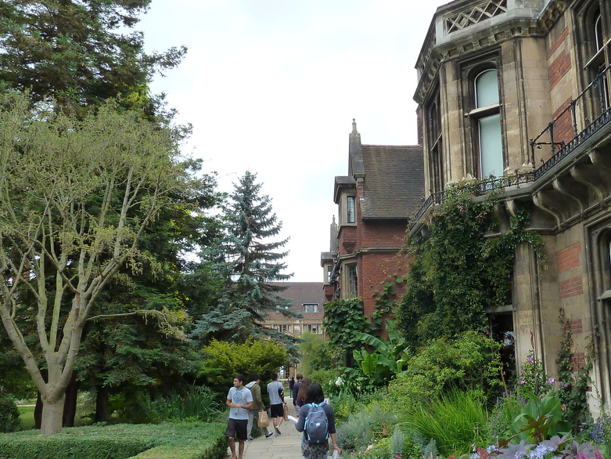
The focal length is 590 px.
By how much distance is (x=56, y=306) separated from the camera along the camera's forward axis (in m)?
13.5

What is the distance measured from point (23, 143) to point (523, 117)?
10923 mm

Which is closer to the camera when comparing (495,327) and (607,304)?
(607,304)

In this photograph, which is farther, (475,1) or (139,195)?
(139,195)

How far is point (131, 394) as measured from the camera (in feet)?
59.3

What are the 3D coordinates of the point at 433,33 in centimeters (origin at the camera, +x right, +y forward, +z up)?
(279, 1271, 423)

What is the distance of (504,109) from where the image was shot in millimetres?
11409

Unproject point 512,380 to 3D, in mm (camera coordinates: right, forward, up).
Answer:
(3918, 10724, -2856)

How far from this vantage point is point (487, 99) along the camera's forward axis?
12.2 m

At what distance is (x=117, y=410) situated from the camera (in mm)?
22150

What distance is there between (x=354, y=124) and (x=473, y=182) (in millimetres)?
16027

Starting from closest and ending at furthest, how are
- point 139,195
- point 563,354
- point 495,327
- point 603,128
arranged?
1. point 603,128
2. point 563,354
3. point 495,327
4. point 139,195

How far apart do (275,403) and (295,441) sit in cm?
204

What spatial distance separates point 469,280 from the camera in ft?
36.7

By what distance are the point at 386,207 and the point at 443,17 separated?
38.8 feet

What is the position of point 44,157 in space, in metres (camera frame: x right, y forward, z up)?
(-5.73, 13.73, 1.58)

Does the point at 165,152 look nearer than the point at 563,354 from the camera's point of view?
No

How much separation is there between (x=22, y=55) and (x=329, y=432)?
50.7ft

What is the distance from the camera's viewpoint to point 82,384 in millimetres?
16835

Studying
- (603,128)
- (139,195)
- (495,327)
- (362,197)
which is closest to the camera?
(603,128)

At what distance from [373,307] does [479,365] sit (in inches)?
461

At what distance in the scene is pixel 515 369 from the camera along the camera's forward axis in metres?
11.1

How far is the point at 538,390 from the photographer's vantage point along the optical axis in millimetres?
9831
